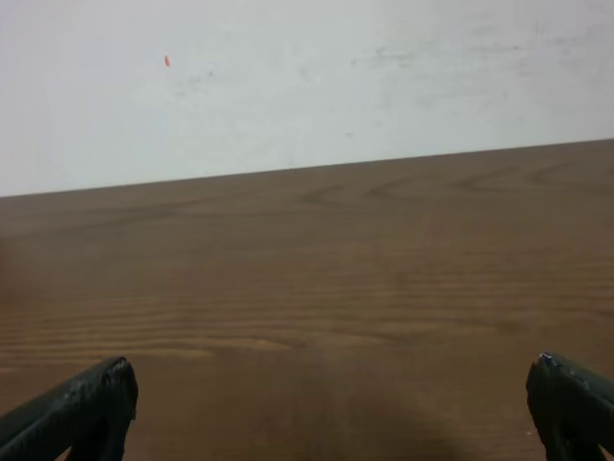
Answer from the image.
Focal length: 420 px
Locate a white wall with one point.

(306, 77)

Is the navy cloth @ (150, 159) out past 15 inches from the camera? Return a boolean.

Not in view.

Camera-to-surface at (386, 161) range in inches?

23.9 inches.

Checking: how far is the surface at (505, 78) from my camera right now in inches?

21.5 inches.

